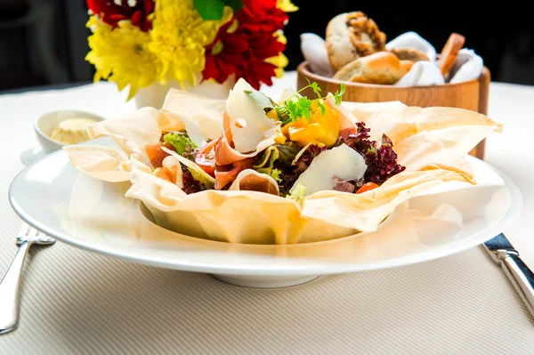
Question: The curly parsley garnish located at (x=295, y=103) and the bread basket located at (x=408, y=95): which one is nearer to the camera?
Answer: It looks like the curly parsley garnish is nearer.

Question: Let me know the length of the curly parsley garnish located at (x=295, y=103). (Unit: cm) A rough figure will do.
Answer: I'd put the curly parsley garnish located at (x=295, y=103) at 6cm.

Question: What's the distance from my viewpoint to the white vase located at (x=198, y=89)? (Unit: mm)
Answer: Roughly 868mm.

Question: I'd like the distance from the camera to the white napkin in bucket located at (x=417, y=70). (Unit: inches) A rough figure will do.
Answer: Approximately 31in.

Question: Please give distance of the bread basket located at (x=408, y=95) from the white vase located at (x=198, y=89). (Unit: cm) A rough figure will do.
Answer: Around 20cm, point to point.

